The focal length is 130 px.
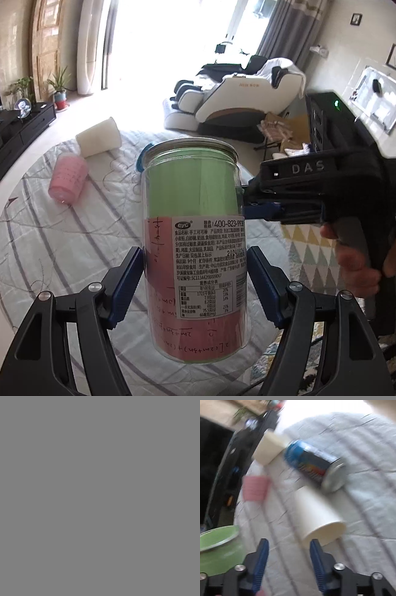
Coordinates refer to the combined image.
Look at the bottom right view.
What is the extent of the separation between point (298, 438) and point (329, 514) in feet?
0.790

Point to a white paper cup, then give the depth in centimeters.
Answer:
[319, 519], 17.1 centimeters

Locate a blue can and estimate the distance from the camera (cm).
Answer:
(312, 463), 20.6 cm

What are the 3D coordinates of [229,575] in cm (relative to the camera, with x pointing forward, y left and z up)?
(6.6, 4.3, -4.8)

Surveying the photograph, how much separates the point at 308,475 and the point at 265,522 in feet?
0.571

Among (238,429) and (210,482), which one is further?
(238,429)

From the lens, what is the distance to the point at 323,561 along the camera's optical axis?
0.086 meters

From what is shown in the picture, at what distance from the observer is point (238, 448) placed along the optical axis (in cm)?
148.9

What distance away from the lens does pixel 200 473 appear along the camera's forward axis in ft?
4.371

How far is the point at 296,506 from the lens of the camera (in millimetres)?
215

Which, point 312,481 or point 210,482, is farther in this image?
point 210,482

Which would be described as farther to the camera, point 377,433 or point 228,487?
point 228,487

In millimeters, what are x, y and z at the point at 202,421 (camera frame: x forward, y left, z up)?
(1154, 1172, 1017)

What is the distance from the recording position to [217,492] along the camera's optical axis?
1489 millimetres

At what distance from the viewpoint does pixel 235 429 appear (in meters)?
1.698

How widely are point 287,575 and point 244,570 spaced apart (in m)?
0.205

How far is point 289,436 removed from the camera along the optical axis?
35.7 cm

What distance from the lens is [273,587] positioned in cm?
25.3

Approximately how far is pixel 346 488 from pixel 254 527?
0.844ft
